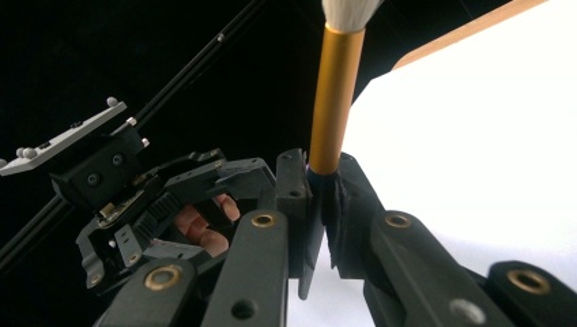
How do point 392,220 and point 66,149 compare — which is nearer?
point 392,220

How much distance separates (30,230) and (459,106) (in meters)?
1.07

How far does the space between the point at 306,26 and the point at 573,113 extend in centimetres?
93.2

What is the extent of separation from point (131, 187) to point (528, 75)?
1.142 ft

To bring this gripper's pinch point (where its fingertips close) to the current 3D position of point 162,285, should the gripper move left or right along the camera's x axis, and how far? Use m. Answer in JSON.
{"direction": "left", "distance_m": 0.033}

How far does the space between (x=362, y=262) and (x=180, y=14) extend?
1.03 m

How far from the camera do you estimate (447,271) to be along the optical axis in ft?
0.18

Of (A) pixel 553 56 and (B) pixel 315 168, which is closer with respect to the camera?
(B) pixel 315 168

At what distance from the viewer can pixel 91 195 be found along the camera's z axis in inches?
7.24

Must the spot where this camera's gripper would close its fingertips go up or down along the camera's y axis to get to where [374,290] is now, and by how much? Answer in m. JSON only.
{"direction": "down", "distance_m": 0.024}

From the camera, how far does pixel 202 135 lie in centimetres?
97.2

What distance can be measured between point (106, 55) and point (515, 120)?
101.2cm

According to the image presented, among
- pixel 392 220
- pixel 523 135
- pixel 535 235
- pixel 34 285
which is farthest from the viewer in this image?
pixel 34 285

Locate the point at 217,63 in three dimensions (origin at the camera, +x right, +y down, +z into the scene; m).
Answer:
(-0.227, -0.328, 0.956)

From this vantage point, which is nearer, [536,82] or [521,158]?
[521,158]

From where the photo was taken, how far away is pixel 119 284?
0.14m

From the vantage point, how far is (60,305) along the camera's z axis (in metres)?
0.89

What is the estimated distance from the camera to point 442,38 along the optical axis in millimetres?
523

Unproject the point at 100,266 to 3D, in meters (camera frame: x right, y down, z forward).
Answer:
(-0.095, 0.051, 0.148)

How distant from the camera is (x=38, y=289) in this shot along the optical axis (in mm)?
866

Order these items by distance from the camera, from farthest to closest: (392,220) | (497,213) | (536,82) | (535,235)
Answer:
(536,82) → (497,213) → (535,235) → (392,220)

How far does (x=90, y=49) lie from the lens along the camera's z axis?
867mm

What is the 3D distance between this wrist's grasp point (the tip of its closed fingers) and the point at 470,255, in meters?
0.14

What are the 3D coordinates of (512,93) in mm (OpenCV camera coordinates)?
(205, -65, 267)

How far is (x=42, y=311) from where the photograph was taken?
2.883 feet

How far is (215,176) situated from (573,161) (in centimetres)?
22.5

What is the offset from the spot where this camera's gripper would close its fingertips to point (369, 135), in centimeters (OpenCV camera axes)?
(11.1, -5.0, 31.8)
